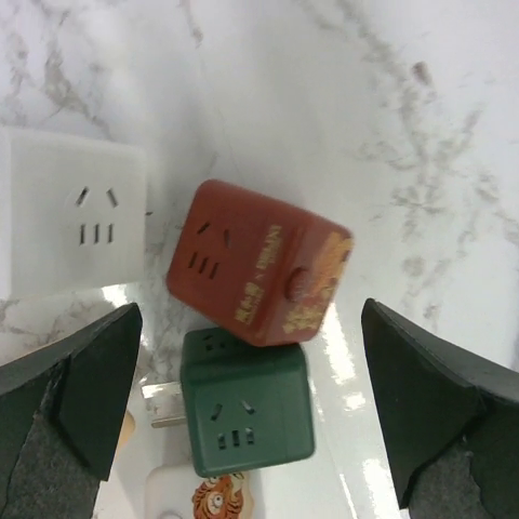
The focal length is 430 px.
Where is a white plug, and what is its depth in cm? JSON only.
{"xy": [40, 211], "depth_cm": 14.7}
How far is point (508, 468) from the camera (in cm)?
6.4
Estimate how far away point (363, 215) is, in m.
0.237
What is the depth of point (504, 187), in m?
0.245
